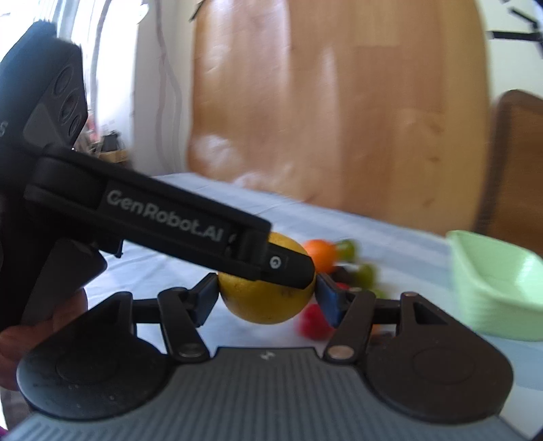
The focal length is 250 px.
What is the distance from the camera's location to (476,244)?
26.2 centimetres

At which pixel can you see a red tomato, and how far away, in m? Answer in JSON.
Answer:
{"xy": [312, 322], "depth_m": 0.180}

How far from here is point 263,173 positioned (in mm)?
603

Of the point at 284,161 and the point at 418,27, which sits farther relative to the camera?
the point at 284,161

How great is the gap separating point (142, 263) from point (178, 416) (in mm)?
270

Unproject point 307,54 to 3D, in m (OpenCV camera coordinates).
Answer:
(0.085, -0.347, 0.445)

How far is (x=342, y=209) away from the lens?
505 mm

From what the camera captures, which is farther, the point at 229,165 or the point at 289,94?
the point at 229,165

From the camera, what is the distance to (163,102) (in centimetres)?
72.0

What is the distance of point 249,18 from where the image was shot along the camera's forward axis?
1.576 ft

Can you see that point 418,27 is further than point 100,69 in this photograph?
No

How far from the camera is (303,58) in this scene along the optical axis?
455 mm

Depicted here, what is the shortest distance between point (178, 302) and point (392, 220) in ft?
1.52

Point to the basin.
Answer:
(492,288)

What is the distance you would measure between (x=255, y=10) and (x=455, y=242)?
63.8cm

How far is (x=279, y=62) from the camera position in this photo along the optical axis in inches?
19.25

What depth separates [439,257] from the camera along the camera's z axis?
316 mm

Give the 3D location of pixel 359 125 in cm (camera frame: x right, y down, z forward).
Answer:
(17.7, -18.0, 43.8)

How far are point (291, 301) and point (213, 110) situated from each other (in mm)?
654
